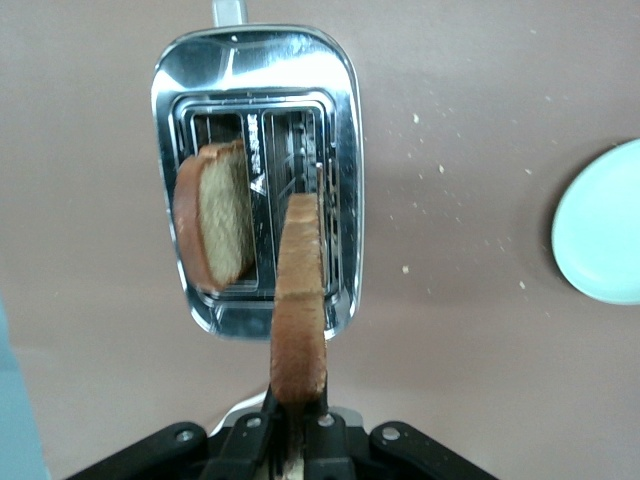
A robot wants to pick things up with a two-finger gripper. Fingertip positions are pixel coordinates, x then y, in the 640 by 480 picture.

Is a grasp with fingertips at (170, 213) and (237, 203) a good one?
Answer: Yes

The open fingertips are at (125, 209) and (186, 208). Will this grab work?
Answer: No

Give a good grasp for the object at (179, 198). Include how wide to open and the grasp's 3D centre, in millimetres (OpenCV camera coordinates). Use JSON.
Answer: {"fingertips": [[169, 198], [239, 220]], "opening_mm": 52, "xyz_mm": [-86, -25, 279]}

